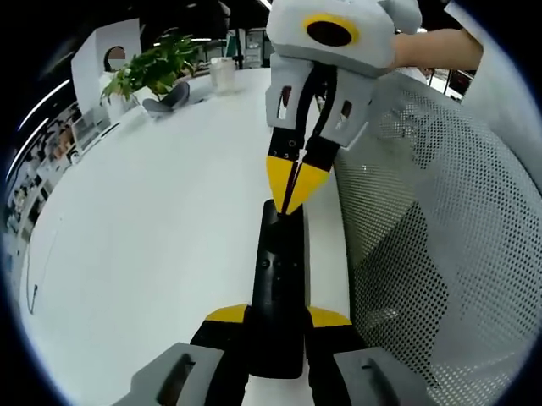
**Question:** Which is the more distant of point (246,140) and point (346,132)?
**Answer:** Farther: point (246,140)

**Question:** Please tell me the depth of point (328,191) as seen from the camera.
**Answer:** Estimated at 20.0 cm.

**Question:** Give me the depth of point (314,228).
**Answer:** 17.0 cm from the camera.

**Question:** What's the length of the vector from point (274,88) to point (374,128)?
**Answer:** About 15.4 cm apart.

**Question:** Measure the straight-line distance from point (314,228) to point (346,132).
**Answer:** I get 9.5 cm.

